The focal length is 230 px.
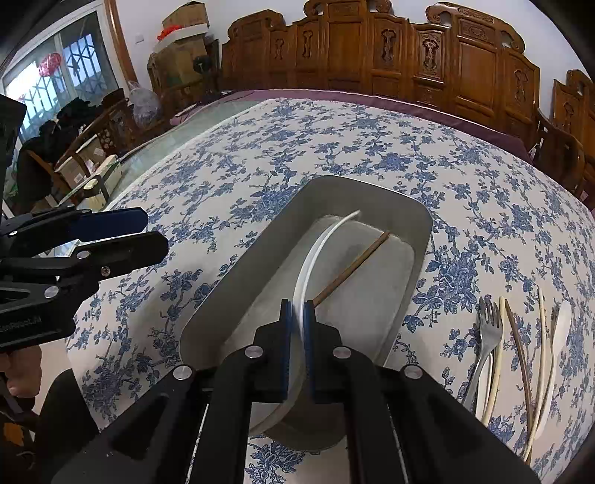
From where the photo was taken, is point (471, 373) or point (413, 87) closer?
point (471, 373)

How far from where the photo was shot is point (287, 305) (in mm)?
118

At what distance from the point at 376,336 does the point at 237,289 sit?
0.12 metres

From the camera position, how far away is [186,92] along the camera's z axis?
124.9 cm

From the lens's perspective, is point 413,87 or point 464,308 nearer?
point 464,308

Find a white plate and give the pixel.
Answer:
(308,257)

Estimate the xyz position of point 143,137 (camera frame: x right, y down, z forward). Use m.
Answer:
(-1.130, -0.844, 1.267)

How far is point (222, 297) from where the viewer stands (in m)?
0.16

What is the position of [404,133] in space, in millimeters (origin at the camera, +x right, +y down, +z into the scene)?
(218, -237, 380)

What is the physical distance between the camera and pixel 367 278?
201 mm

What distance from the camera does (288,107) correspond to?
21.08 inches

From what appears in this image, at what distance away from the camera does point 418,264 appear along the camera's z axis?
19.4cm

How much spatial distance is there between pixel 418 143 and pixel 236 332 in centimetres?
42.6

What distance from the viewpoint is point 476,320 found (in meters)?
0.15

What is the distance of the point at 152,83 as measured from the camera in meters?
1.25

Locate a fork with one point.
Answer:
[487,331]

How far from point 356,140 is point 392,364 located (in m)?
0.36

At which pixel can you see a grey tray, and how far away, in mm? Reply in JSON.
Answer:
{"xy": [245, 268], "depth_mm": 177}

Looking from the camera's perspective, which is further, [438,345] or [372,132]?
[372,132]
